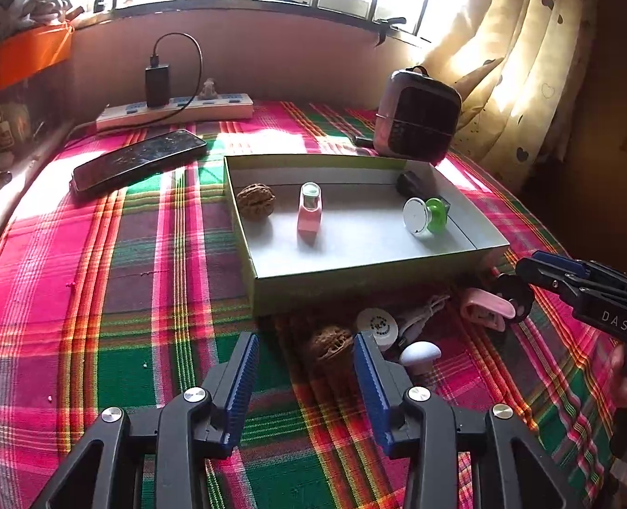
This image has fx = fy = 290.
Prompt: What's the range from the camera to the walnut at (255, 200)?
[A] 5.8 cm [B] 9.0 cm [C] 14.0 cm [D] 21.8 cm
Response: D

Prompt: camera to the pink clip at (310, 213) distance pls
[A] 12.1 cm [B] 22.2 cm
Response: B

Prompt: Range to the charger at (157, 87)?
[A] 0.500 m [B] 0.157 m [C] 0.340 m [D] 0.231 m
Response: C

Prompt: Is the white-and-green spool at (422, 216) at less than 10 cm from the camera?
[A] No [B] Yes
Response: A

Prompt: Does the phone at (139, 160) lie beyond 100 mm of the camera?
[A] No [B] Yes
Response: B

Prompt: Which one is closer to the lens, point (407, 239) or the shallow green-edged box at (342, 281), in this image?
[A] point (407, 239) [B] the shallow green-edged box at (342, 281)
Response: B

